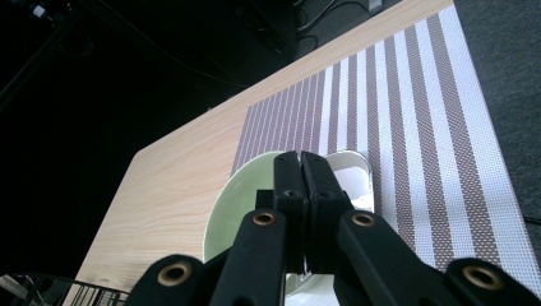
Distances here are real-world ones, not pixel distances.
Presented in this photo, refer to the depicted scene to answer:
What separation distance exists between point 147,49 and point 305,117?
1353 mm

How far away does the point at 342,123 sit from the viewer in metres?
0.304

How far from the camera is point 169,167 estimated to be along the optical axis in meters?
0.581

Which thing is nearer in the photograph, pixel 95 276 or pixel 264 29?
pixel 95 276

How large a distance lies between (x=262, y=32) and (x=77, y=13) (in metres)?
0.947

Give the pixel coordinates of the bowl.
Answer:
(229,211)

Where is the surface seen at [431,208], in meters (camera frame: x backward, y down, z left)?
(-0.201, 0.041, -0.118)

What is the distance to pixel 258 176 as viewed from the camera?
265 mm

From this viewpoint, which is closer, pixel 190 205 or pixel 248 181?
pixel 248 181

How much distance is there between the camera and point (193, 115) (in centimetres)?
166.7

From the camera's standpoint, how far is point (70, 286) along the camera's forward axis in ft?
1.975

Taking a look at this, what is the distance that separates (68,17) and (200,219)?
1.337 meters

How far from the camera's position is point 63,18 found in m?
1.218

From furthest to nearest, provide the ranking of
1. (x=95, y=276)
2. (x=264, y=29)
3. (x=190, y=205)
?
(x=264, y=29)
(x=95, y=276)
(x=190, y=205)

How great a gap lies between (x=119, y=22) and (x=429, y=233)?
5.109 ft

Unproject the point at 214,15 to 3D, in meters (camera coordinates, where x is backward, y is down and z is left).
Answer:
(-1.447, -0.718, 0.289)

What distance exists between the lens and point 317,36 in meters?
1.716

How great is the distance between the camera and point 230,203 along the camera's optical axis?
0.269 m
